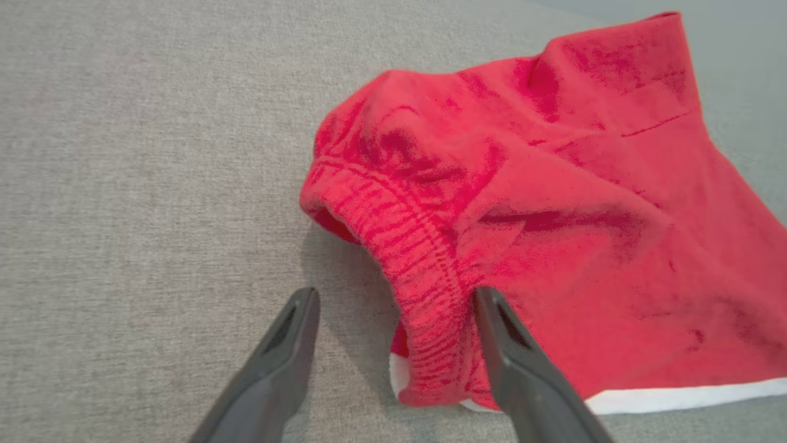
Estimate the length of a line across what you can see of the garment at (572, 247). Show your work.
True span ≈ 16.8 cm
Endpoints: (532, 57), (607, 414)
Apparent span = √((607 − 532)² + (414 − 57)²) = 365 px
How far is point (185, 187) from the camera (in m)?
0.163
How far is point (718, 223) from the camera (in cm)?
20.3
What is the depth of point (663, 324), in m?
0.178
